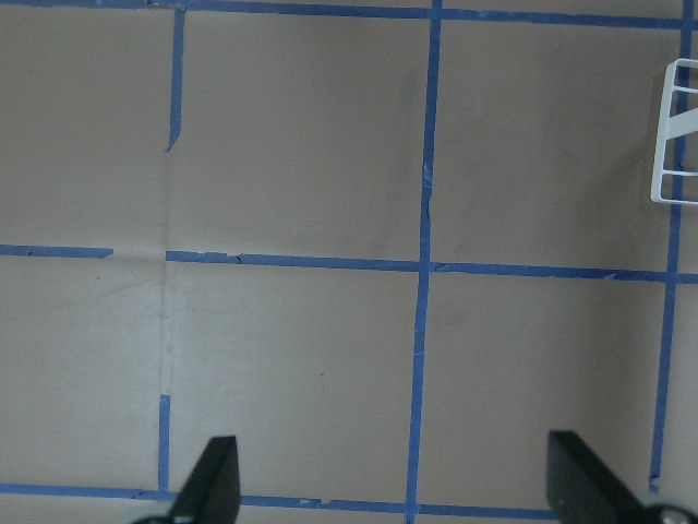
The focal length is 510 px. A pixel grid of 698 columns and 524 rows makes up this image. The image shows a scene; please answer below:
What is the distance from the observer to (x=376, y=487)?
498 millimetres

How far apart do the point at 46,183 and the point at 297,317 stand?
0.273 metres

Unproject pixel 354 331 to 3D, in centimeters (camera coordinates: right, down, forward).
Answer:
(0.4, 6.7, 49.0)

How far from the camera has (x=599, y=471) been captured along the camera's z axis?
0.119m

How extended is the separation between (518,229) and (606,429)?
21.3 centimetres

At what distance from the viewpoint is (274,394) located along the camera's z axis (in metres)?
0.494

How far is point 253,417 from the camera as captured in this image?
49.6 cm

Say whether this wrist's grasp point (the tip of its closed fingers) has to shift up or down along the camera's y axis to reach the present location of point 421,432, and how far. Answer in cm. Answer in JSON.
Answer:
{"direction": "down", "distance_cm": 10.9}

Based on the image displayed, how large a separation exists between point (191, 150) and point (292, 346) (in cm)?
21.1

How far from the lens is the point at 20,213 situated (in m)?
0.488

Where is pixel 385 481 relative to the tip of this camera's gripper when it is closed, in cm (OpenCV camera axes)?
(2.2, 15.8, 33.7)

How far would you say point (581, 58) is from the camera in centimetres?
47.3

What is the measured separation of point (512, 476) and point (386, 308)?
20.6cm

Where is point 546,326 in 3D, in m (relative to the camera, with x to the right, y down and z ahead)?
(0.188, 0.062, 0.487)

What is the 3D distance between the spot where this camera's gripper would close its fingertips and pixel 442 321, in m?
0.336

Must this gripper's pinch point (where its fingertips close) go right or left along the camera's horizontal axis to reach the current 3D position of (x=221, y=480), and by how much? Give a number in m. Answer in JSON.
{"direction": "left", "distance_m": 0.045}

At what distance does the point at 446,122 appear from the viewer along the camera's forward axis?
18.81 inches

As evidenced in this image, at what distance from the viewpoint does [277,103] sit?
1.572 ft

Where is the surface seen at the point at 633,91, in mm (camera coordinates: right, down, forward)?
(264, -160, 474)

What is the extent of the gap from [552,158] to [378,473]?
0.345 meters

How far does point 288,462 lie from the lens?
498 mm

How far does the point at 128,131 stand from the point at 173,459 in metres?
0.321
